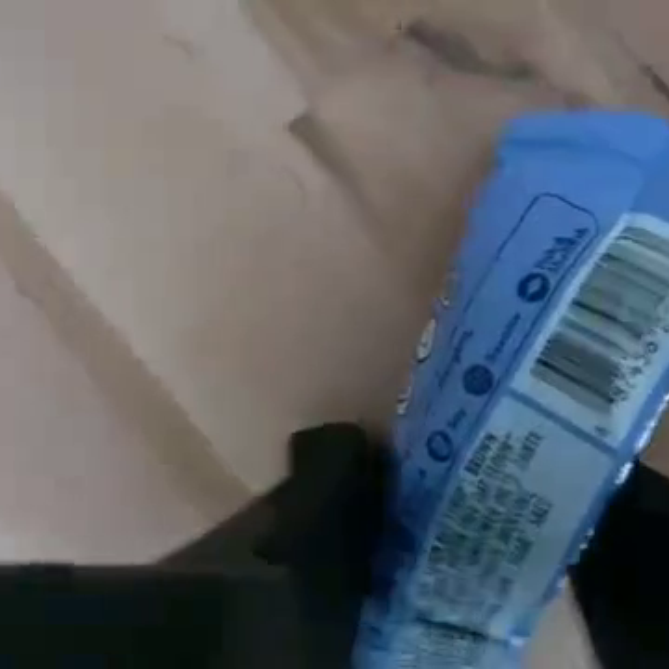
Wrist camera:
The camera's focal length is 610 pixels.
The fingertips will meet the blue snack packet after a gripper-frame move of 6 mm to the right, 25 mm up and 32 mm back.
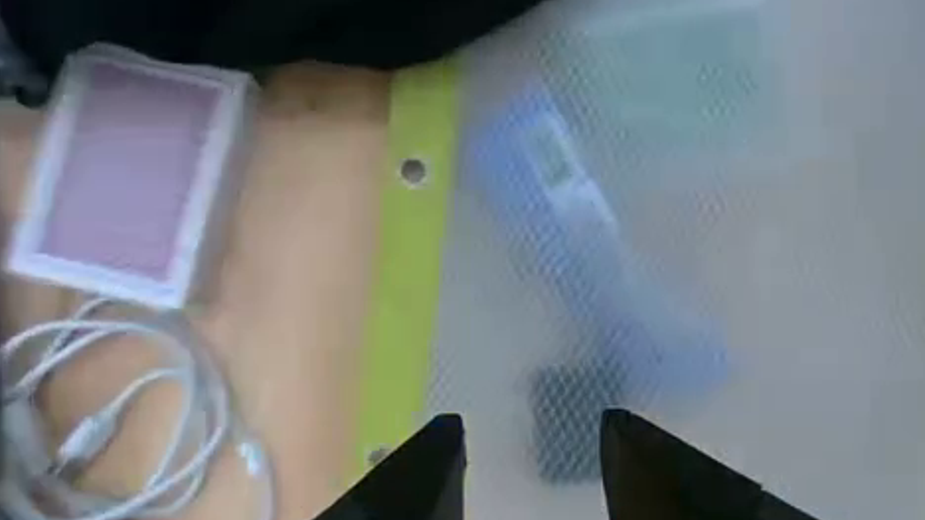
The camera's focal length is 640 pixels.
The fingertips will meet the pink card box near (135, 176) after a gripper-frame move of 139 mm to the left, 28 mm up and 144 mm forward.
